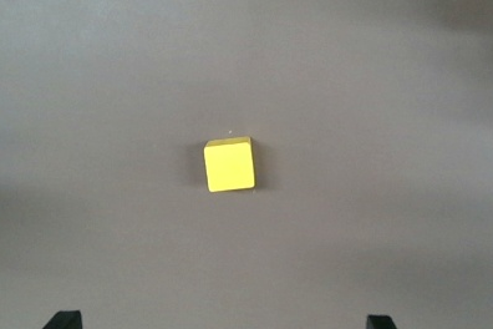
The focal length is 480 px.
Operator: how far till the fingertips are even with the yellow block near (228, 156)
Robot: About 354 millimeters, forward only.
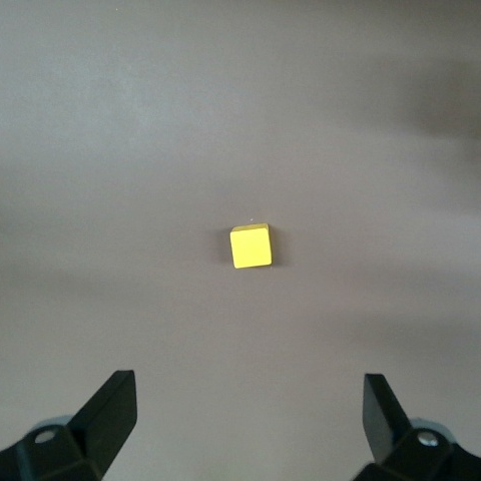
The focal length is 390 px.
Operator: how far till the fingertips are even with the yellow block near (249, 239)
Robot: About 352 millimeters, forward only.
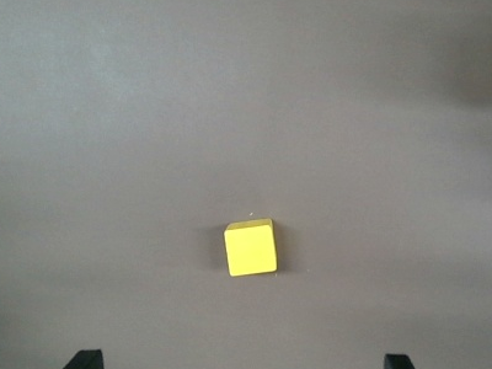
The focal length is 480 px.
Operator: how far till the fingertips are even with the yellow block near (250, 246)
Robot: About 333 millimeters, forward only.
